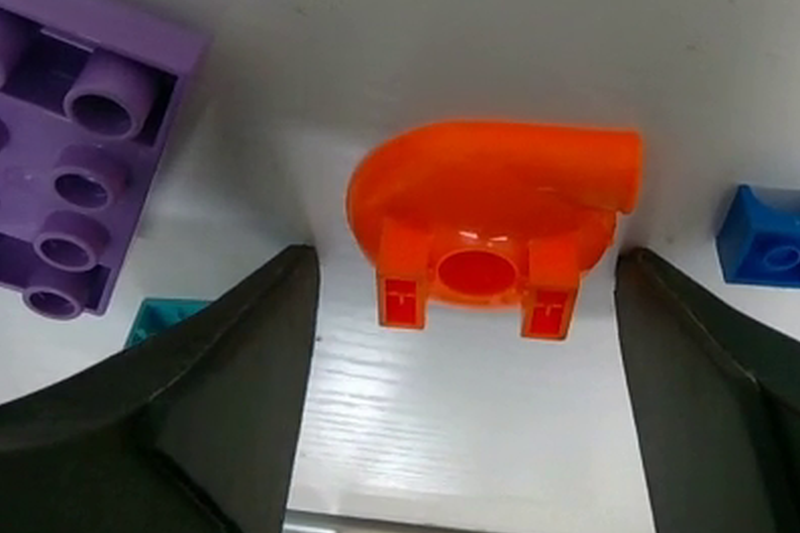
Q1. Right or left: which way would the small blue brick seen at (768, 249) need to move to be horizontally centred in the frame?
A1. Left.

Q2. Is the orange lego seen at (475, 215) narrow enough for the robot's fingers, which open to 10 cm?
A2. Yes.

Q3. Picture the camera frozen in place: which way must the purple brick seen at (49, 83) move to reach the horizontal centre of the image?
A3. Right.

